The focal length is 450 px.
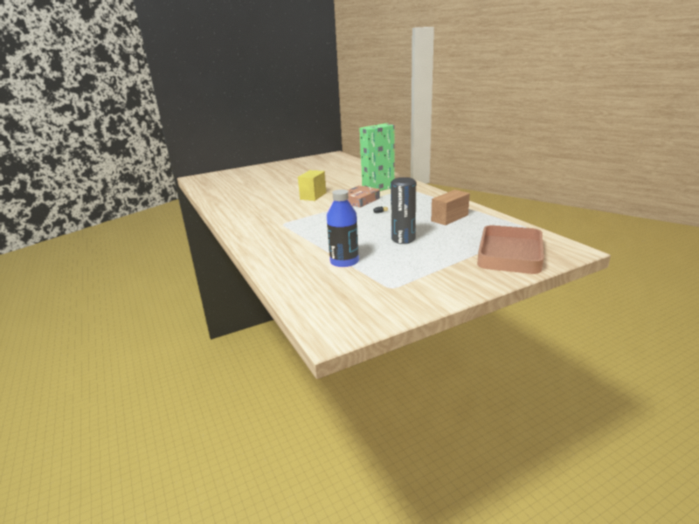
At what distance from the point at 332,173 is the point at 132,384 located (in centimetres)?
103.6

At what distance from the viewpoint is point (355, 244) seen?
2.874ft

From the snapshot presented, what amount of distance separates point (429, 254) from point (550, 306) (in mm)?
1258

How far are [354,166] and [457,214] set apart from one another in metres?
0.61

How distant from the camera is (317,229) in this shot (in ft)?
3.51

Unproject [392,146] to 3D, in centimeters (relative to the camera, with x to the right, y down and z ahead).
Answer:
(12.2, -32.6, 127.7)

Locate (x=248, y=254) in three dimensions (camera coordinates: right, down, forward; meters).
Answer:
(-0.214, -0.016, 0.962)

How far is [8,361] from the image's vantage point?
1.79 meters

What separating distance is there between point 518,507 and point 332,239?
2.768ft

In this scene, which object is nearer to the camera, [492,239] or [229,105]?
[492,239]

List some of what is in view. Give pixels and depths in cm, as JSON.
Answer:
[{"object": "bottle", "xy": [342, 230], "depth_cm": 85.1}, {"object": "box", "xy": [377, 155], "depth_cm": 126.0}, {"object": "block", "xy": [312, 185], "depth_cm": 124.1}]

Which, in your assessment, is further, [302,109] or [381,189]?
[302,109]

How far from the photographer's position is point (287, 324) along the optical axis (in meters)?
0.72

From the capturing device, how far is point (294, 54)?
1587 millimetres

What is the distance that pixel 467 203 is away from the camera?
3.548 feet

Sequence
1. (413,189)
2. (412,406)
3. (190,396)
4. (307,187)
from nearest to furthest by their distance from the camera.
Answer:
(413,189)
(307,187)
(412,406)
(190,396)

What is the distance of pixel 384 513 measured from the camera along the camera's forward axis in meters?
1.14

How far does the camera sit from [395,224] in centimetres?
95.4
